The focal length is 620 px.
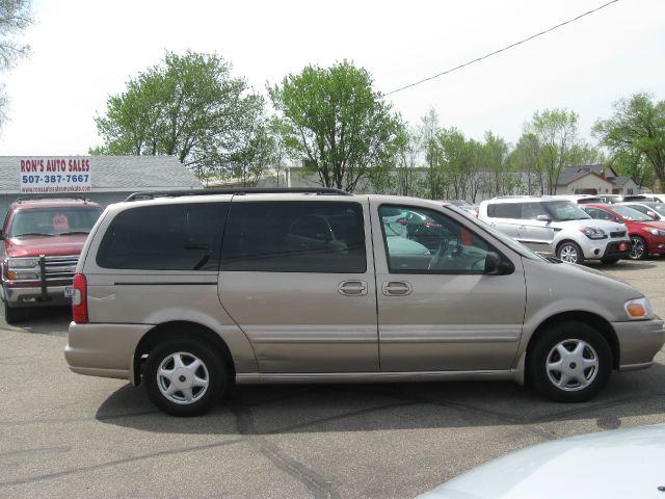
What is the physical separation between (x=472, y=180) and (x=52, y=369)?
6897cm

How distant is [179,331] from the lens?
501 cm

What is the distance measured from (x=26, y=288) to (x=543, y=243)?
1165cm

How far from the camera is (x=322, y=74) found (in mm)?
51250

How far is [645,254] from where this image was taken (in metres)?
16.7

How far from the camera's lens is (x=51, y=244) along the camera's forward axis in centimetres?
970

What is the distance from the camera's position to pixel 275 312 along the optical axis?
4.90m

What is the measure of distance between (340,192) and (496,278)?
4.92ft

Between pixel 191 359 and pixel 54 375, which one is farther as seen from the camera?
pixel 54 375

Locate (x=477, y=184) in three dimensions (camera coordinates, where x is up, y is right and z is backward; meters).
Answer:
(7.72, 17.23, -73.25)

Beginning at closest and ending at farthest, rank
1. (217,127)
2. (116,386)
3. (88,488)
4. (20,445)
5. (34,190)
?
(88,488) → (20,445) → (116,386) → (34,190) → (217,127)

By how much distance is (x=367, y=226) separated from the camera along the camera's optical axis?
5070 millimetres

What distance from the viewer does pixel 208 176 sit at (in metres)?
52.4

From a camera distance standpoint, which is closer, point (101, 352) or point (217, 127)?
point (101, 352)

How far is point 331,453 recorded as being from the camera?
418cm

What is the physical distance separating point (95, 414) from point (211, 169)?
48472 millimetres

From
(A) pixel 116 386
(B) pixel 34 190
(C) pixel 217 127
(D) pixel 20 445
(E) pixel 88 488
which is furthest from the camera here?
(C) pixel 217 127

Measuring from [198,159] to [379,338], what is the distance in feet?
162

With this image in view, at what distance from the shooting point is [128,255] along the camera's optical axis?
5.06 m

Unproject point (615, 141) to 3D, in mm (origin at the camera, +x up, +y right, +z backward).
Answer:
(12290, 32357, -70438)

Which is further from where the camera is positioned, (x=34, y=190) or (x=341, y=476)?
(x=34, y=190)

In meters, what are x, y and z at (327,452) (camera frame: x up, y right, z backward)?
(-1.38, -0.03, -4.20)

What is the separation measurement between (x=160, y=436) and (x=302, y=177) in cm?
5025
